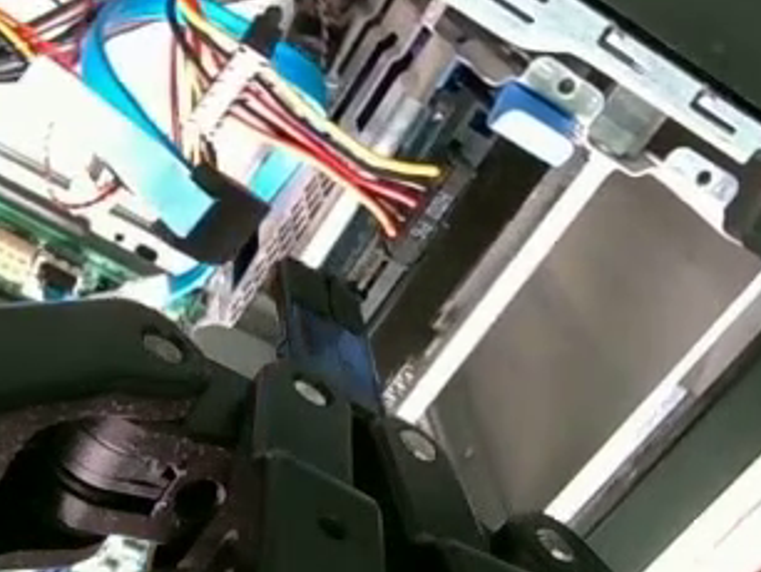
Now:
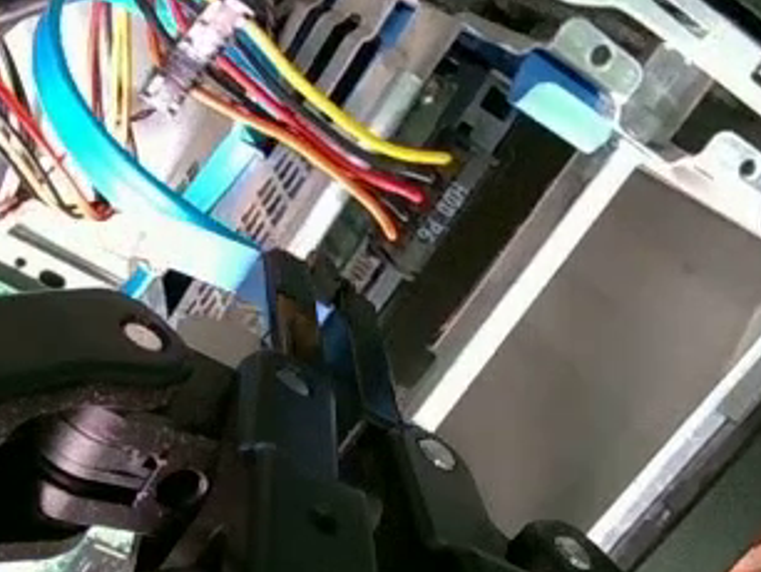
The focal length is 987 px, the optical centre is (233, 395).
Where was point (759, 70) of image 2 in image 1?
[698, 101]
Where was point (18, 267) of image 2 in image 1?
[117, 241]
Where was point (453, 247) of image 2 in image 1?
[444, 242]
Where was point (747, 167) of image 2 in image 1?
[703, 178]
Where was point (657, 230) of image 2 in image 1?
[672, 220]
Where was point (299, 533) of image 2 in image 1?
on the gripper
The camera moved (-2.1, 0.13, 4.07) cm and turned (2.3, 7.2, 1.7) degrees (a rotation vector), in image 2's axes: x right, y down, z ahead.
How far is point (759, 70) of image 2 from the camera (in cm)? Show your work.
Same point in image 1: (698, 101)
Lens distortion: small
Corrected for the turn = (698, 101) rotated by (-2.3, -7.2, -1.7) degrees = (542, 146)
Shift in x = 542 - 759 = -217 px
Pixels from centre = 542 - 233 = 309 px
Depth = (focal length × move right - pixels from centre × move ahead) / shift = (987 × (-2.1) - 309 × 4.07) / (-217) = (-2072.7 - 1257.63) / (-217) = -3330.33 / (-217) = 15.3 cm
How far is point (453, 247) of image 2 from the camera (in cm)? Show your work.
Same point in image 1: (444, 242)
Lens distortion: small
Corrected for the turn = (444, 242) rotated by (-2.3, -7.2, -1.7) degrees = (312, 281)
Shift in x = 312 - 453 = -141 px
Pixels from centre = 312 - 233 = 79 px
Depth = (focal length × move right - pixels from centre × move ahead) / shift = (987 × (-2.1) - 79 × 4.07) / (-141) = (-2072.7 - 321.53) / (-141) = -2394.23 / (-141) = 17.0 cm
